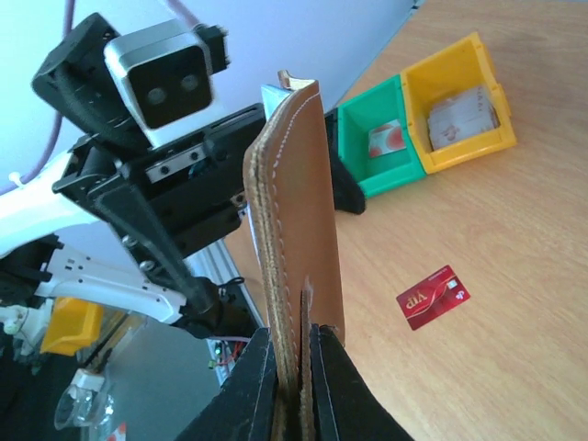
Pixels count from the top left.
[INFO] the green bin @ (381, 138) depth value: 65.2cm
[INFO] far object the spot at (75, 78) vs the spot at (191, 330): the spot at (191, 330)
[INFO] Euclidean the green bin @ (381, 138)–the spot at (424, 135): 11.8cm
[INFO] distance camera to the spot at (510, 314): 40.5cm
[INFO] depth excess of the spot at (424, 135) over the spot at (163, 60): 37.5cm
